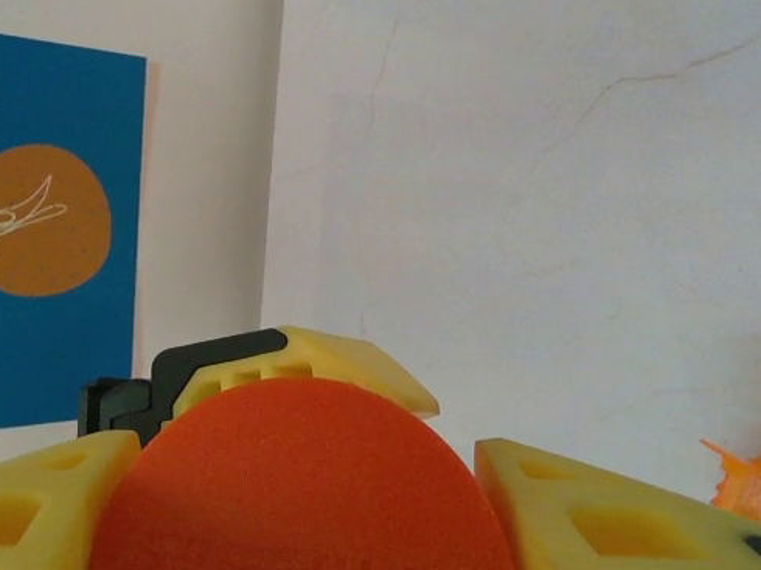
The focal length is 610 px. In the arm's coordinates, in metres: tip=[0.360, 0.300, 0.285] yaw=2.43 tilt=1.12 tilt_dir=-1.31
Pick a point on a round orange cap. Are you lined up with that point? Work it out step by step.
Round orange cap: pixel (302, 511)
Where the gripper would land, going straight down: right of the image
Error right in the image ≈ 0.021 m (as if seen from straight overhead; perspective puts the point's pixel left of the landing spot)
Error up in the image ≈ 0.002 m
Image right, in the arm's axes = (cos(yaw), sin(yaw)) = (cos(2.43), sin(2.43)) = (-0.757, 0.653)
Image up, in the arm's axes = (-sin(yaw), cos(yaw)) = (-0.653, -0.757)
Move = error right · image right + error up · image up = 0.021 · (-0.757, 0.653) + 0.002 · (-0.653, -0.757) = (-0.017, 0.012) m
Target = tip + move = (0.360, 0.300) + (-0.017, 0.012) = (0.343, 0.312) m
Length of the move = √((-0.017)² + 0.012²) = 0.021 m
Lined up (within 0.02 m)? 0.021 ≥ 0.02, so no
